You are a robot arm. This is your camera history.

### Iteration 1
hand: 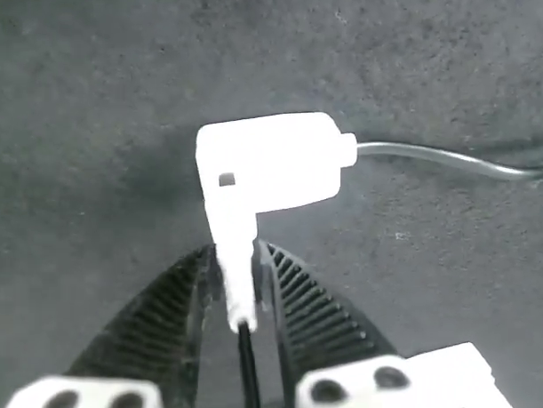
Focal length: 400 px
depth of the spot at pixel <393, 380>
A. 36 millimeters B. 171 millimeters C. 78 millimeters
C. 78 millimeters
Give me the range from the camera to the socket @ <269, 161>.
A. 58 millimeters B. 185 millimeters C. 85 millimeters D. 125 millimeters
D. 125 millimeters
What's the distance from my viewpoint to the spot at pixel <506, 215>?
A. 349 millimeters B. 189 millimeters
B. 189 millimeters
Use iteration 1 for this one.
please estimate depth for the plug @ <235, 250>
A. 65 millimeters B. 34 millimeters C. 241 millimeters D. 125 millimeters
D. 125 millimeters

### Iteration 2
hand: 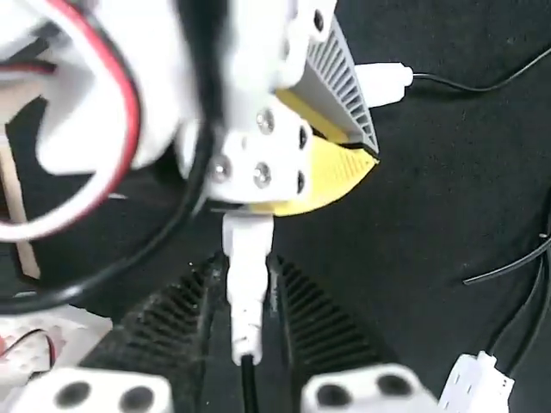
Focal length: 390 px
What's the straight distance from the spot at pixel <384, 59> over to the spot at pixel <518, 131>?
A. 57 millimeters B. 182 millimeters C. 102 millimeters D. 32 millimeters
C. 102 millimeters
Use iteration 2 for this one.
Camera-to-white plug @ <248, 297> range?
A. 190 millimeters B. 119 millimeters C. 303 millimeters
B. 119 millimeters
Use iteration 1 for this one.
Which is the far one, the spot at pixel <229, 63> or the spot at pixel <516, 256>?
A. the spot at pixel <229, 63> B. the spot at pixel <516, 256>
B. the spot at pixel <516, 256>

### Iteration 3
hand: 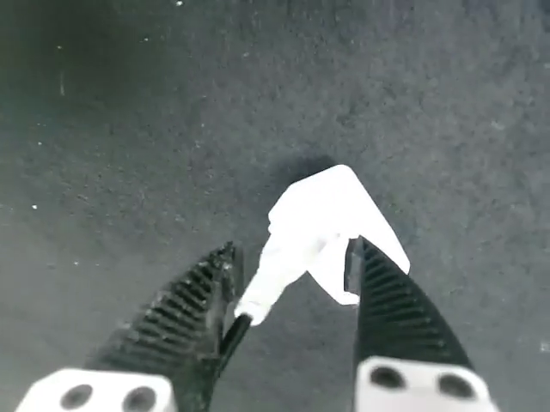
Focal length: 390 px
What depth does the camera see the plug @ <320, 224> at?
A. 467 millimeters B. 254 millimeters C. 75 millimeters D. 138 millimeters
D. 138 millimeters
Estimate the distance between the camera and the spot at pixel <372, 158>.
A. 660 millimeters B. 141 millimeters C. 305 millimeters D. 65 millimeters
B. 141 millimeters
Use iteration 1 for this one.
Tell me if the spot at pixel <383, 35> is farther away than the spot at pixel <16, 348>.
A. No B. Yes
A. No
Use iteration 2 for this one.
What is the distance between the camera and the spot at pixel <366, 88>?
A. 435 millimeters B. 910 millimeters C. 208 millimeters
C. 208 millimeters
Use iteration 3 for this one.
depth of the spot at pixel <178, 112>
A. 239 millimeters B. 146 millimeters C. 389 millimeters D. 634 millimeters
B. 146 millimeters
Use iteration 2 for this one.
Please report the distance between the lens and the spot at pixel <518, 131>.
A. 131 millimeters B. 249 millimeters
B. 249 millimeters
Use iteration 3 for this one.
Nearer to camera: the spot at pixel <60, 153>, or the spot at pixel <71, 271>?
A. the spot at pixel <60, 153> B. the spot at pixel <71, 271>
A. the spot at pixel <60, 153>
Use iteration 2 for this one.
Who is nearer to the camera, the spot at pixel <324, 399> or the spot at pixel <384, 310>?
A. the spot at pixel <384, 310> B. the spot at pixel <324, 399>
B. the spot at pixel <324, 399>
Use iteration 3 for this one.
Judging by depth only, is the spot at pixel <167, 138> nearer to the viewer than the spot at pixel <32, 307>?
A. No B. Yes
B. Yes
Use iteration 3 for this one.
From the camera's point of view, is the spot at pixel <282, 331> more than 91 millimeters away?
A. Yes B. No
A. Yes
